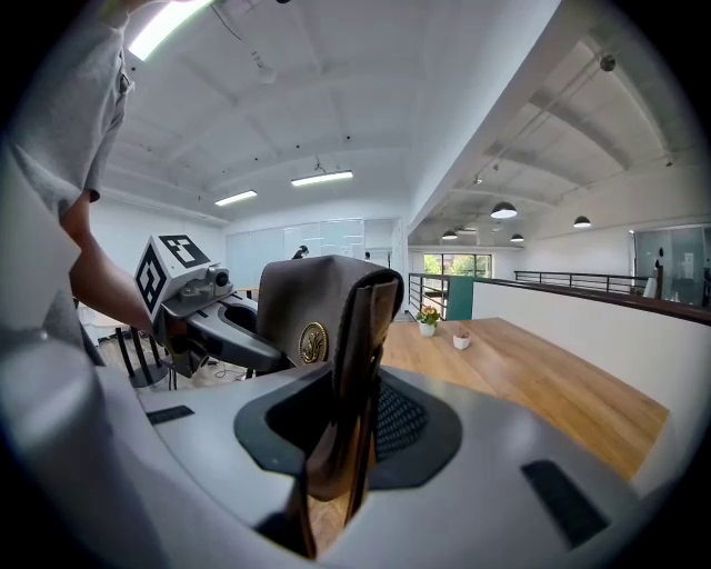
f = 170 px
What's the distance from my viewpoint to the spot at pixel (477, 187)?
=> about 3.62 metres
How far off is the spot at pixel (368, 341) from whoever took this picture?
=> about 0.09 metres
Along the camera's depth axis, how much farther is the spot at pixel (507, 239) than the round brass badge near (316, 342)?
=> about 4.68 metres
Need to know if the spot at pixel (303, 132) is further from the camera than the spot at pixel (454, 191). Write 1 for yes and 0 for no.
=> 0
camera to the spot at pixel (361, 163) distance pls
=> about 3.46 metres
